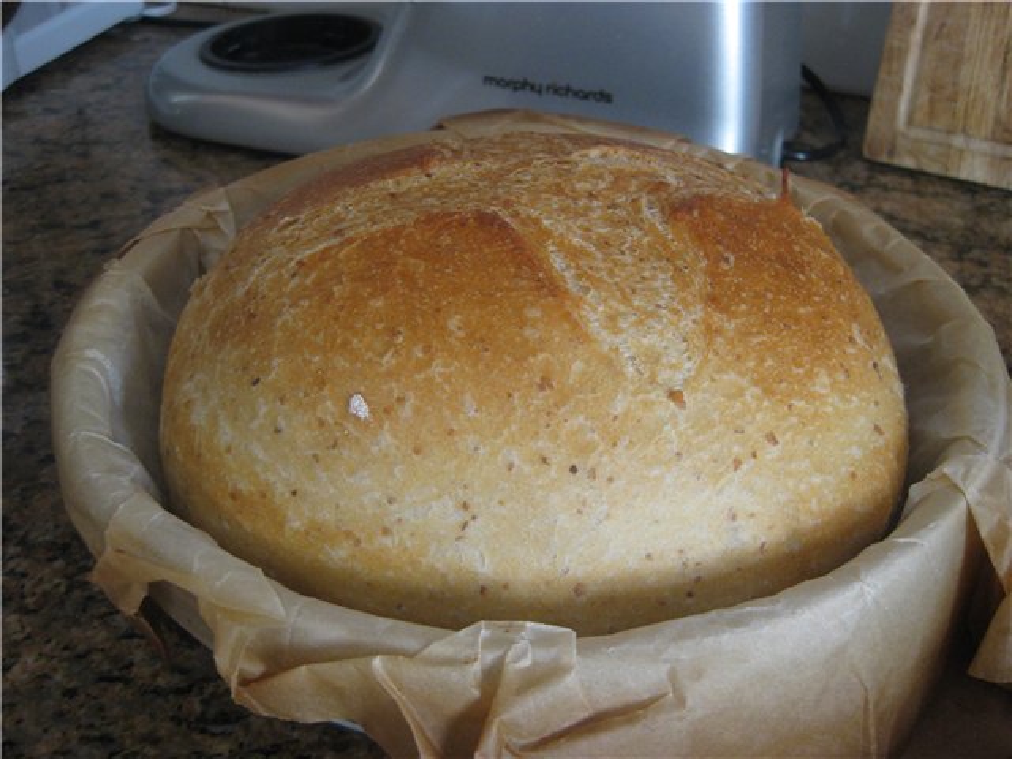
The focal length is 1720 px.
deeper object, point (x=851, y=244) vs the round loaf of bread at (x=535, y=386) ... point (x=851, y=244)
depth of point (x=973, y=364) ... 551 millimetres
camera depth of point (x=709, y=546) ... 489 millimetres
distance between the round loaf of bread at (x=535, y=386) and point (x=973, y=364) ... 154 millimetres
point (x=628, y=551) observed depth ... 484 millimetres
